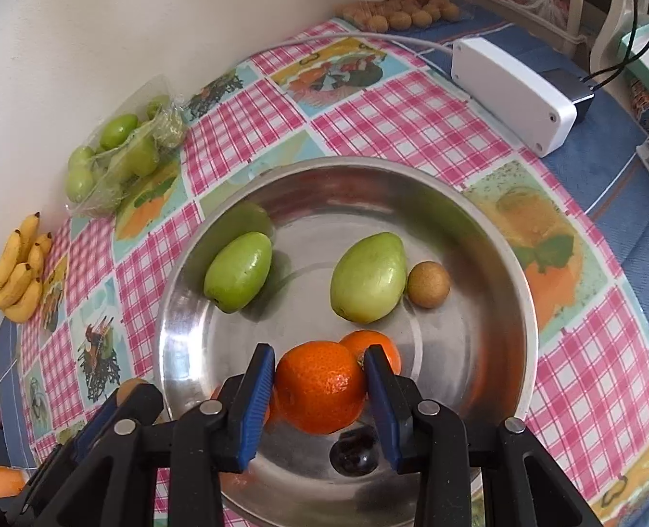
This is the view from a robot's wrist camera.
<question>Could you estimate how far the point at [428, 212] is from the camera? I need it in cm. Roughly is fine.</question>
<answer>17</answer>
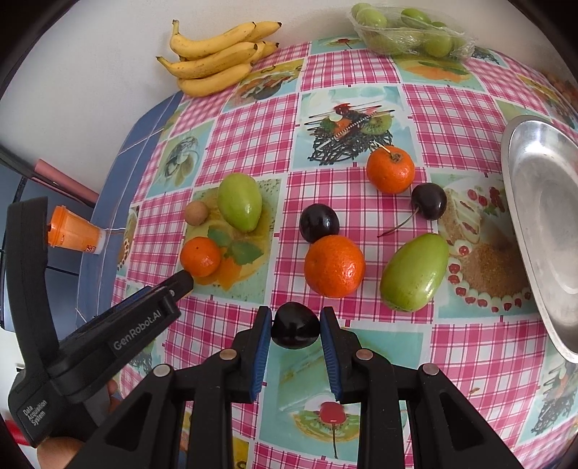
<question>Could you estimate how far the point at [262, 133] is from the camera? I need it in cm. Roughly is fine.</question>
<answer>23</answer>
